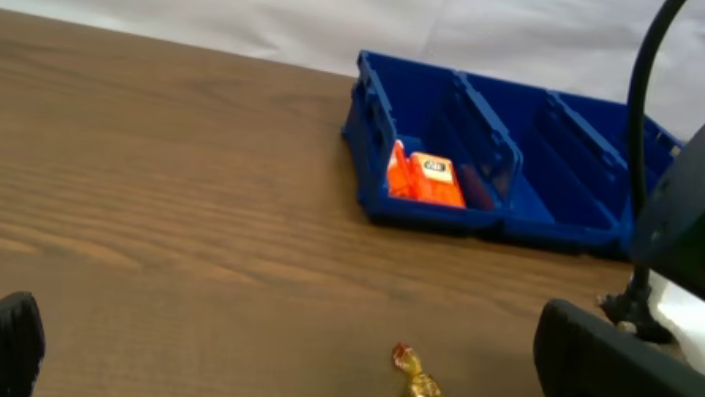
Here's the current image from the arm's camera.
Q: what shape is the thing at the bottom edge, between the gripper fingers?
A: narrow with a twisted, flared end
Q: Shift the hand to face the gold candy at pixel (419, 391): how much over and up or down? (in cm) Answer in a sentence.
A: Before approaching the gold candy at pixel (419, 391), the arm must first move 6.7 cm to the right and 16.4 cm down.
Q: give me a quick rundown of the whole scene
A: A row of joined blue plastic bins sits on a brown wood-grain surface, with orange packaged items in the leftmost one. A shiny gold wrapped item lies near the bottom edge between the dark gripper fingers. There's a white sheet-like backdrop behind, and a black cable on the right.
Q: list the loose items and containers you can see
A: blue bins, orange packages, gold wrapped item
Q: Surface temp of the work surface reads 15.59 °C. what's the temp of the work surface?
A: The work surface is at 15.59 °C.
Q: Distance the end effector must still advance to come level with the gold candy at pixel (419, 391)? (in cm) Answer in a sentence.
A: To be level with the gold candy at pixel (419, 391), the gripper must still advance 11.5 cm.
